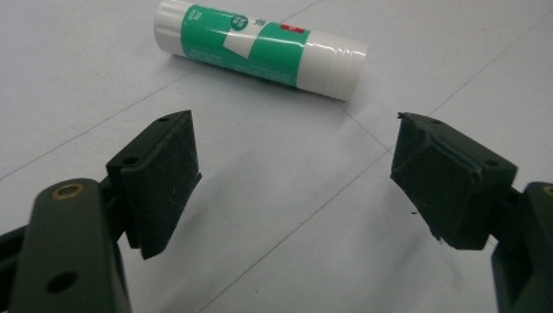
Query: What's the straight distance from the spot at pixel (x=393, y=149) over to the green-and-white glue stick at (x=260, y=47) (centimeters)? Leave out the unit.
Result: 7.3
Query: In terms of depth, which comes first from the camera: the green-and-white glue stick at (x=260, y=47) or the spot at pixel (x=519, y=300)?
Result: spot at pixel (x=519, y=300)
Query: Judge whether the spot at pixel (x=361, y=292) lies more than 20 centimetres away from the camera. (yes/no)
Result: no
